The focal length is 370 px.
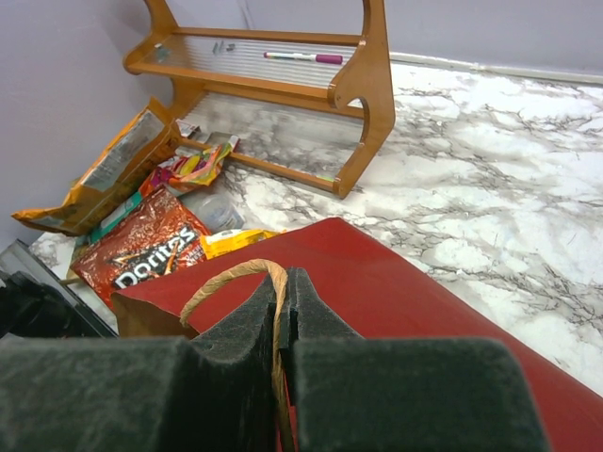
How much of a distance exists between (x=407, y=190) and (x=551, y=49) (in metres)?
0.356

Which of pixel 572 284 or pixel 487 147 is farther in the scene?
pixel 487 147

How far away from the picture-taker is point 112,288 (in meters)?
0.500

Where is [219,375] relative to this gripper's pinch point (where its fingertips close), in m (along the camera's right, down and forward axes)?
(-0.002, -0.002, -0.109)

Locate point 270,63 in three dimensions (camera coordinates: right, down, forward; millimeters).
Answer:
(-50, -252, 568)

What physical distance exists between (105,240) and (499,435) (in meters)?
0.594

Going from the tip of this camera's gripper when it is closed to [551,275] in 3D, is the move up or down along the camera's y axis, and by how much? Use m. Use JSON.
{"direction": "down", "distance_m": 0.036}

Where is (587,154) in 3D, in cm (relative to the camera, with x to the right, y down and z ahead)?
(39.0, -10.0, 50.2)

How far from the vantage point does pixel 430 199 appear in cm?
53.0

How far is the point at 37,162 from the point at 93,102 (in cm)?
16.4

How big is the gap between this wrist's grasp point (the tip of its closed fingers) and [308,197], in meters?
0.453

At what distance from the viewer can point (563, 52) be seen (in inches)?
23.51

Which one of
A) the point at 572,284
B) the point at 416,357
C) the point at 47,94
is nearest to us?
the point at 416,357

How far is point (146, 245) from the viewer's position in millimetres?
529

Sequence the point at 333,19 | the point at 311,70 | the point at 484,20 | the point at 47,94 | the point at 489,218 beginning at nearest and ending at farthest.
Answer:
the point at 489,218, the point at 311,70, the point at 484,20, the point at 47,94, the point at 333,19

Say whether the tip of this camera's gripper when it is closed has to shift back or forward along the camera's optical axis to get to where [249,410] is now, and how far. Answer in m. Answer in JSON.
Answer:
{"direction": "back", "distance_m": 0.092}

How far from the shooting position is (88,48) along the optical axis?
716mm

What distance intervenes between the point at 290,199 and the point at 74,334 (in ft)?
1.283

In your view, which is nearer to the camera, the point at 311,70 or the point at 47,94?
the point at 311,70

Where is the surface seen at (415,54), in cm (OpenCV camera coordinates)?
(23.1, -35.6, 75.4)

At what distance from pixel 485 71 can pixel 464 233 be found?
36.3 cm

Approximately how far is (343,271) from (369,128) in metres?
0.340

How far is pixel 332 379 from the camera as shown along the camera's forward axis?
32 mm

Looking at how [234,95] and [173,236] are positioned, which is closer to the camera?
[173,236]

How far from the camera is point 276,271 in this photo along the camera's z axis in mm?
135

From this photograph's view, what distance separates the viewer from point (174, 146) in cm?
68.4

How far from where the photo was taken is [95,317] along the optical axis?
1.869ft
